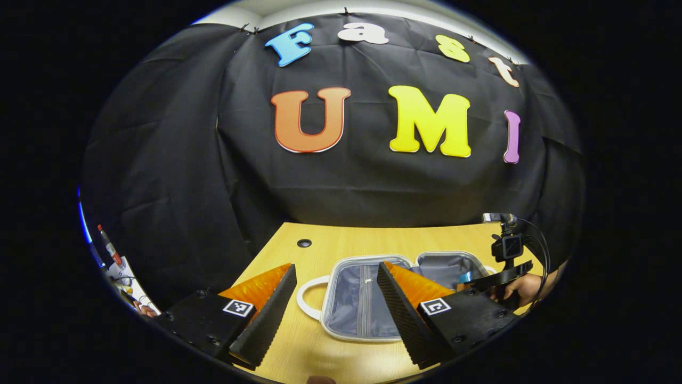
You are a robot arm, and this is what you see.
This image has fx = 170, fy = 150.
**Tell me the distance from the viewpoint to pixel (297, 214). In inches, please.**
The camera sees pixel (297, 214) at a depth of 26.0 in.

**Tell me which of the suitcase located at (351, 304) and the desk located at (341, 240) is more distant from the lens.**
Of the pair the suitcase located at (351, 304) and the desk located at (341, 240), the one farther out is the desk.

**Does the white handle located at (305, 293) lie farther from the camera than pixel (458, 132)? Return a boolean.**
false

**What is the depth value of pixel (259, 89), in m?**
The estimated depth of pixel (259, 89) from the camera is 0.501 m.

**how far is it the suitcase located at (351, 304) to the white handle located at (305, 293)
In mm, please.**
Going straight from the suitcase located at (351, 304) to the white handle located at (305, 293) covers 122 mm.

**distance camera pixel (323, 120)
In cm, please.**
The z-distance from the camera to pixel (323, 120) is 53.5 cm.

